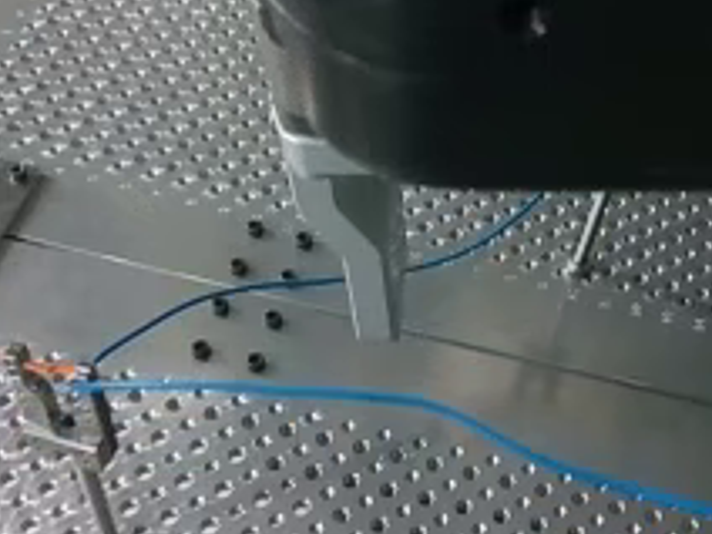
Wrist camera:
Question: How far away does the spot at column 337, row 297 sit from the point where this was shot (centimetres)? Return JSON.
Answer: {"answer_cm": 60.3}

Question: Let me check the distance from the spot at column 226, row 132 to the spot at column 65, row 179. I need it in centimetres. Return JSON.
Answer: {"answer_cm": 10.2}

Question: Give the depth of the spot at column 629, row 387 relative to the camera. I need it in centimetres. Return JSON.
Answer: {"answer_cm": 57.5}

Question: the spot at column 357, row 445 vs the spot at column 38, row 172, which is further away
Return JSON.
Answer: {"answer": "spot at column 38, row 172"}

